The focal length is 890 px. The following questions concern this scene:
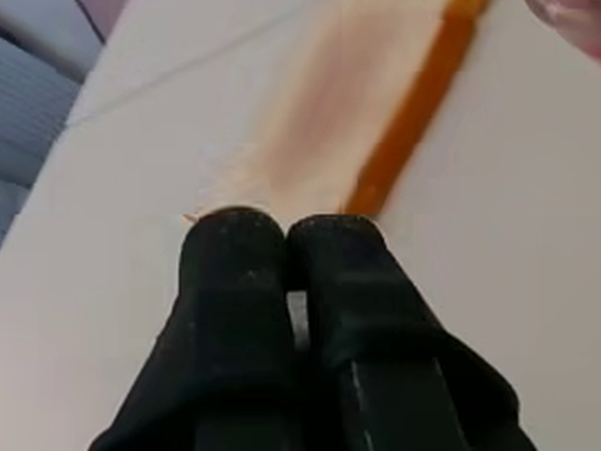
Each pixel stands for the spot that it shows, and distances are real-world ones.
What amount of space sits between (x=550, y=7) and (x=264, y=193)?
0.179 metres

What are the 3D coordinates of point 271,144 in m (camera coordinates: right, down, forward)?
(-0.012, -0.032, 0.343)

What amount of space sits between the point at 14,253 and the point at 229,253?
0.571 m

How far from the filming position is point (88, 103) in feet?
2.170

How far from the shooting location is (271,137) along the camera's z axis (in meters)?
0.347

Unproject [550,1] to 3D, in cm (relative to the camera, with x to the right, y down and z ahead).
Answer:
(4.3, -4.0, 15.9)

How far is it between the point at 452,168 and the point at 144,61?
376 mm

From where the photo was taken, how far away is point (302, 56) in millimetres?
360

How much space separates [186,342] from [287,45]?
1.168 feet

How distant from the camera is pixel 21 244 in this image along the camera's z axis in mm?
615

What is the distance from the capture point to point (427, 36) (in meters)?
0.290

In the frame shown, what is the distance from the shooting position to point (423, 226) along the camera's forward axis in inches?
10.51

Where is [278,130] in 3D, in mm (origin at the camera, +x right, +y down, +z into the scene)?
(-9, -37, 345)

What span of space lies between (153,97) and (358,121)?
270mm

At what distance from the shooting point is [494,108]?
26.8cm

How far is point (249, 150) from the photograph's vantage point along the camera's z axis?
0.358 m

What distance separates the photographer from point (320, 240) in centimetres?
9.0
